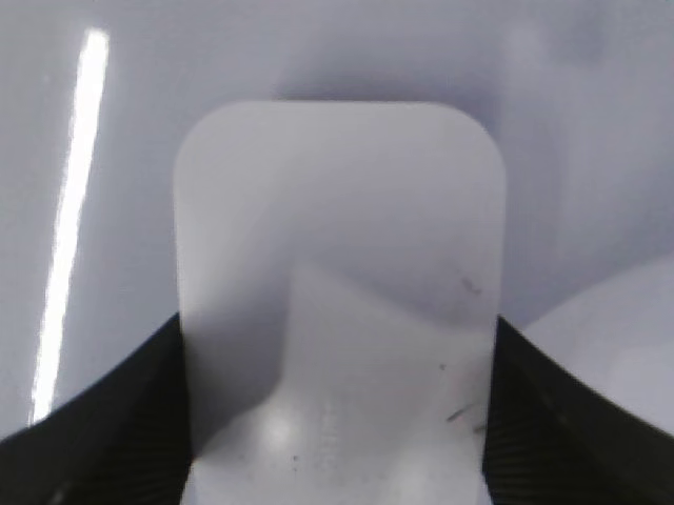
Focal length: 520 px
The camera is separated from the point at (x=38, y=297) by fourteen centimetres.
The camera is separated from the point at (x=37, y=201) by thirteen centimetres.
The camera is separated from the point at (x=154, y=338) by ten centimetres.
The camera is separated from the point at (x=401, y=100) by eleven centimetres.
